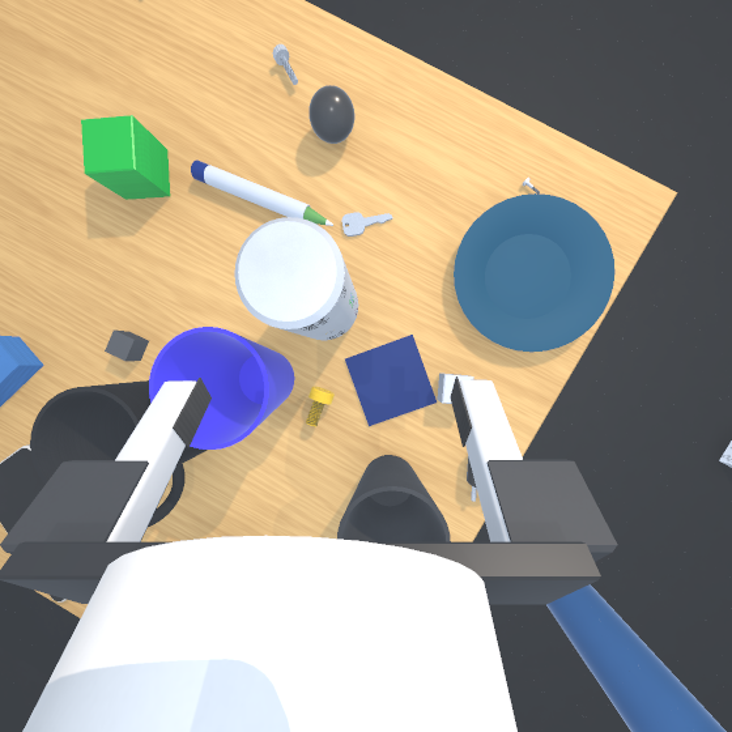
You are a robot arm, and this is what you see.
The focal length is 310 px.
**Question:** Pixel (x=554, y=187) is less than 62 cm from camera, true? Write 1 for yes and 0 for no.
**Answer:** 1

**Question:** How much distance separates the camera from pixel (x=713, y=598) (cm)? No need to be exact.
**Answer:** About 109 cm.

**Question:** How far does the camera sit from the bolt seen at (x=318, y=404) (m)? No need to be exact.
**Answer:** Looks like 0.29 m.

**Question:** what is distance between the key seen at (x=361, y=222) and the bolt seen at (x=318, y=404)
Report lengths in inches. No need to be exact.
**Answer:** Around 7 in.

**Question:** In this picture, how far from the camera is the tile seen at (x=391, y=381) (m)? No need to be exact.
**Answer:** The camera is 0.30 m from the tile seen at (x=391, y=381).

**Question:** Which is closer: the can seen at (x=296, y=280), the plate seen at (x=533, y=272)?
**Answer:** Pretty sure it's the can.

